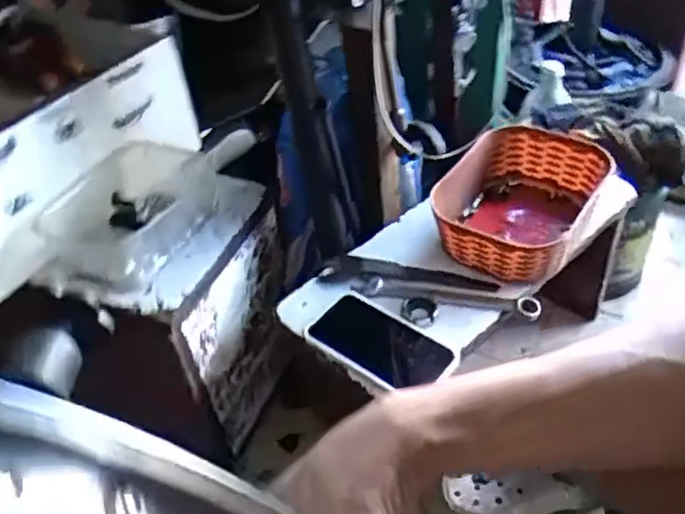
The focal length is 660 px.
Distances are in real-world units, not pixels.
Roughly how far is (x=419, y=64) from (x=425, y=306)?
62.7cm

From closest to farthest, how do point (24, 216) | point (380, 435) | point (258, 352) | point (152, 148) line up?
point (380, 435) < point (24, 216) < point (152, 148) < point (258, 352)

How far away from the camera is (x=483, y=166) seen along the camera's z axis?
81.3 centimetres

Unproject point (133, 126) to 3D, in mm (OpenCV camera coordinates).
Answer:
(-244, -153, 776)

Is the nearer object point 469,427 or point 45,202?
point 469,427

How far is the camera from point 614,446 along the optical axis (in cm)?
31.6

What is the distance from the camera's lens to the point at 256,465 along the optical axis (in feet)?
2.744

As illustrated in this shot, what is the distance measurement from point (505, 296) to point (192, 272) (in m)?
0.339

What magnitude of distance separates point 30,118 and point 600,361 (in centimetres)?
57.3

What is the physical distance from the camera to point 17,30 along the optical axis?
80.4 cm

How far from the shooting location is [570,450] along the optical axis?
0.313 m

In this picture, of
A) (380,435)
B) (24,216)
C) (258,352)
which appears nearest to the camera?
(380,435)

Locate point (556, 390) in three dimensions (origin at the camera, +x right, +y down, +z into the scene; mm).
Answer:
(103, 64, 314)

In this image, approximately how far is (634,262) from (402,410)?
0.761 meters

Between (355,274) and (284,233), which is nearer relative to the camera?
(355,274)

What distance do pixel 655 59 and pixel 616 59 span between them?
0.072m

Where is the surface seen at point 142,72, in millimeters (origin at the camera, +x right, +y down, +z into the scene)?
(-229, -211, 759)

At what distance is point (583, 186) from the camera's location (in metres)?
0.791

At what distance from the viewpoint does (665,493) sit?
363 mm

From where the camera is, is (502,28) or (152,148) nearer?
(152,148)

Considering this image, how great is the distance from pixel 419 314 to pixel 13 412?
54.9 cm

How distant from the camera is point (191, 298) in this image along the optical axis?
0.676 metres

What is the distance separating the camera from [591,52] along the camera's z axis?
1.295 metres
